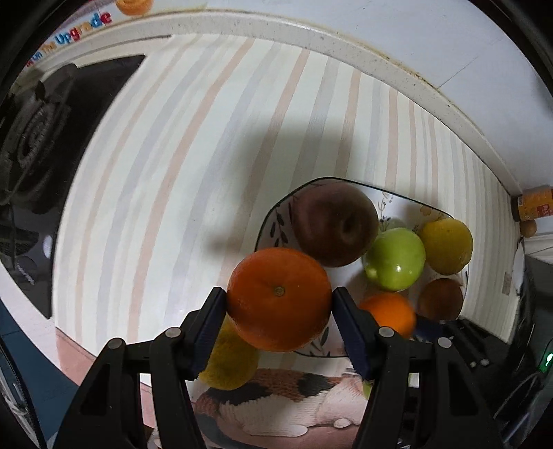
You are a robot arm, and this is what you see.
[request] The patterned plate at column 274, row 221: less than 7 centimetres from camera? Answer yes or no.
[reply] No
[request] In this picture, how far from the camera is the striped mat at column 194, row 155?
[reply] In camera coordinates, the striped mat at column 194, row 155 has a depth of 18.8 centimetres.
[request] Camera distance of the spot at pixel column 407, row 343?
[reply] The spot at pixel column 407, row 343 has a depth from the camera of 6.1 centimetres.
